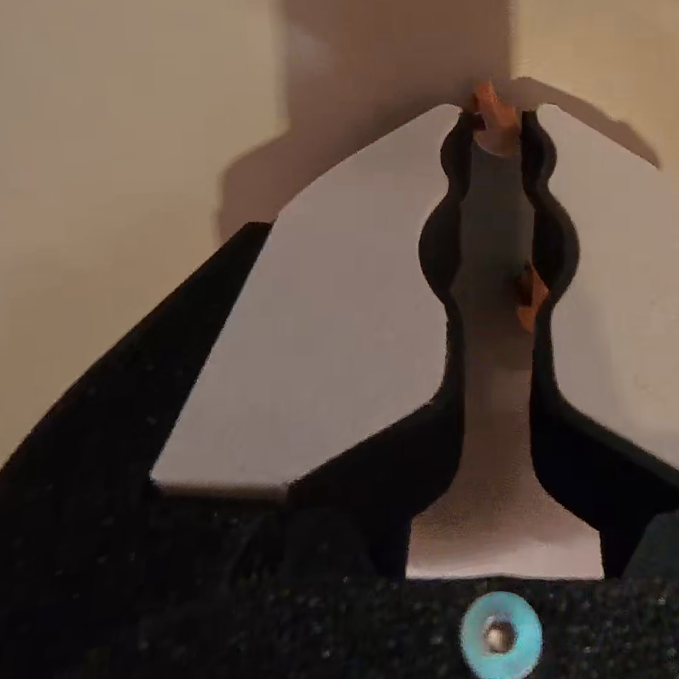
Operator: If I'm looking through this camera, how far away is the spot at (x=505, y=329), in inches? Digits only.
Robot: 6.2
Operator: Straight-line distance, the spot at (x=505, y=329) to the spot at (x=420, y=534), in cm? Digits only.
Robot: 5.3
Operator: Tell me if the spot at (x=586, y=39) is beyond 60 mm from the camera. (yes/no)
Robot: Yes
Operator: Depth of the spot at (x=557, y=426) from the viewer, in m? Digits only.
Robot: 0.072
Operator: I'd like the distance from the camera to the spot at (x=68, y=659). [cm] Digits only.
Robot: 6.5
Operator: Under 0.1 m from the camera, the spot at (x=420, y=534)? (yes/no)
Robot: No
